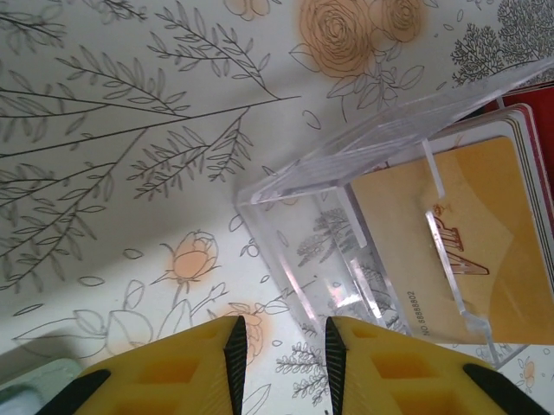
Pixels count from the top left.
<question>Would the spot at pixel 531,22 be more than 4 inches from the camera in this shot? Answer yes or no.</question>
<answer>Yes</answer>
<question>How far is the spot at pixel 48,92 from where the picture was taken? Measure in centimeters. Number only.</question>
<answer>10.4</answer>
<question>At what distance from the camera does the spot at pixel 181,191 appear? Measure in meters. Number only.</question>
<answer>0.124</answer>
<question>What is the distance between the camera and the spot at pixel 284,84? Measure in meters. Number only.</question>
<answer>0.140</answer>
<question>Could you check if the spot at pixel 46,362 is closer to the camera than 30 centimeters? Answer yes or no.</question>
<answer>Yes</answer>
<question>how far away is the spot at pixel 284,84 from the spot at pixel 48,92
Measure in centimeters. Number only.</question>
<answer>8.4</answer>
